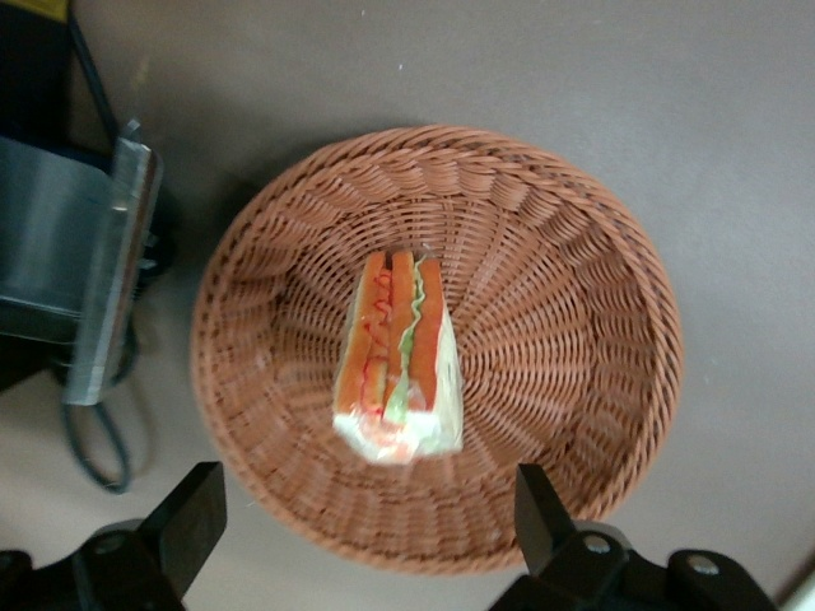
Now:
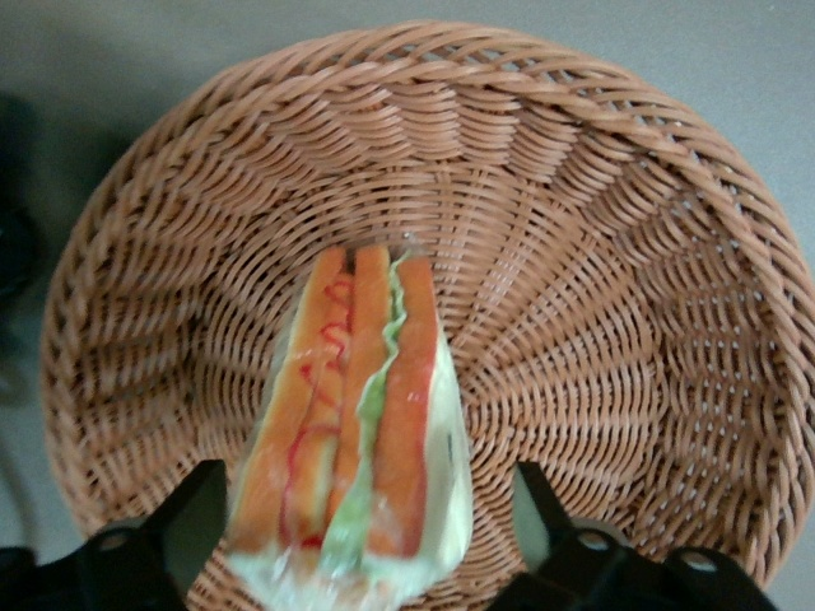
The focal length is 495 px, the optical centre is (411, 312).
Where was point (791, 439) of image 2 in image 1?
[658, 376]
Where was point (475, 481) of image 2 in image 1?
[466, 407]
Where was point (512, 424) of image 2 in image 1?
[491, 369]
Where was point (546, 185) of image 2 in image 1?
[516, 212]
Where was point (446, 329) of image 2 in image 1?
[448, 304]
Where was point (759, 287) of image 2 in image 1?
[637, 283]
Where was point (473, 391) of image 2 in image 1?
[465, 346]
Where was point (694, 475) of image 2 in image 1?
[610, 404]
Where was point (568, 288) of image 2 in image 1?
[528, 279]
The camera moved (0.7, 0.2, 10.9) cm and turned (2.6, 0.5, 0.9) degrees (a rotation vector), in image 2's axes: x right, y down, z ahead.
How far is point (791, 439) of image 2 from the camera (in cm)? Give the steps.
In image 1: (658, 376)
Lens distortion: small
Without the rotation = (658, 376) rotated by (-2.6, -0.5, -0.9) degrees = (655, 395)
Shift in x = 655 − 791 = -136 px
Pixels from centre = 655 − 411 = 244 px
Depth = (focal length × move right − pixels from centre × move ahead) ÷ shift = (495 × 0.7 − 244 × 10.9) ÷ (-136) = (346.5 − 2659.6) ÷ (-136) = -2313.1 ÷ (-136) = 17.0 cm
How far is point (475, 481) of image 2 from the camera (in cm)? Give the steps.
In image 1: (466, 407)
Lens distortion: small
Without the rotation = (466, 407) rotated by (-2.6, -0.5, -0.9) degrees = (464, 430)
Shift in y = 430 − 481 = -51 px
Pixels from centre = 430 − 312 = 118 px
Depth = (focal length × move down − pixels from centre × move ahead) ÷ shift = (495 × 0.2 − 118 × 10.9) ÷ (-51) = (99 − 1286.2) ÷ (-51) = -1187.2 ÷ (-51) = 23.3 cm
